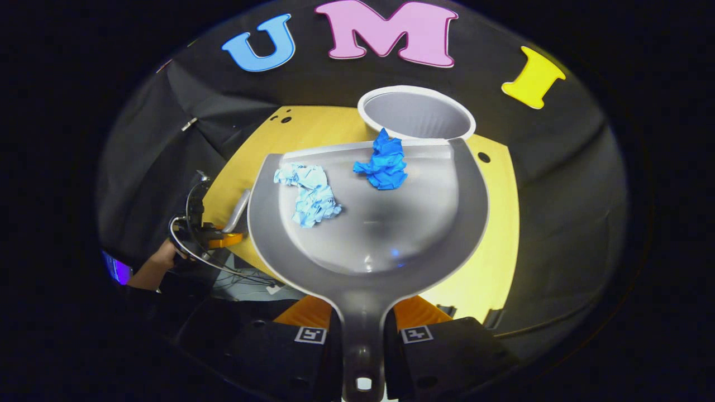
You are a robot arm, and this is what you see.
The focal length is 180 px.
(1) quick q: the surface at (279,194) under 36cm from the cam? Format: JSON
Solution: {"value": true}
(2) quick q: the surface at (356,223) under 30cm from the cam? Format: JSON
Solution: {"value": true}
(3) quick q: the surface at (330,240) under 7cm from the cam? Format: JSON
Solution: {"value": false}
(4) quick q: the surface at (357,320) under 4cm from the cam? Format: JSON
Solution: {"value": false}
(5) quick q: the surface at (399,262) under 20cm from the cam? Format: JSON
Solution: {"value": true}
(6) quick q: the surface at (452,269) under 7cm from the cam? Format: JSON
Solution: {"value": false}
